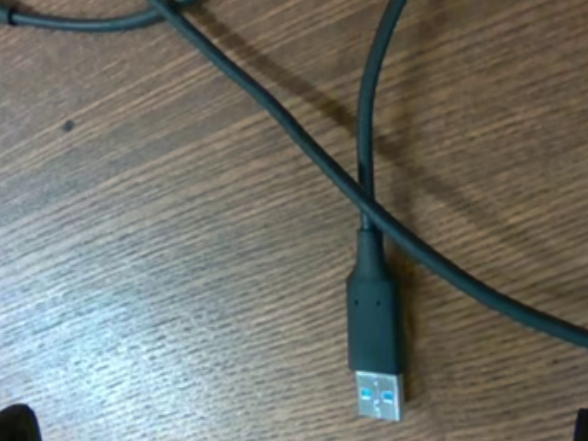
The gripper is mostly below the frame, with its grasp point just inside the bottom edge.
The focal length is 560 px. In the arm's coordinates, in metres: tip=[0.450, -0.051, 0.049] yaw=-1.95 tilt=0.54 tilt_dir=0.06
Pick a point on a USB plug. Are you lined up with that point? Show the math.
USB plug: pixel (376, 325)
Going straight down, the gripper lands at: (363, 376)
Error right in the image ≈ 0.004 m
Error up in the image ≈ 0.012 m
Image right, in the arm's axes = (cos(yaw), sin(yaw)) = (cos(-1.95), sin(-1.95)) = (-0.370, -0.929)
Image up, in the arm's axes = (-sin(yaw), cos(yaw)) = (0.929, -0.370)
Move = error right × image right + error up × image up = 0.004 × (-0.370, -0.929) + 0.012 × (0.929, -0.370) = (0.010, -0.008) m
Target = tip + move = (0.450, -0.051) + (0.010, -0.008) = (0.460, -0.059) m
Length of the move = √(0.010² + (-0.008)²) = 0.013 m
Lined up (within 0.02 m)? 0.013 < 0.02, so yes
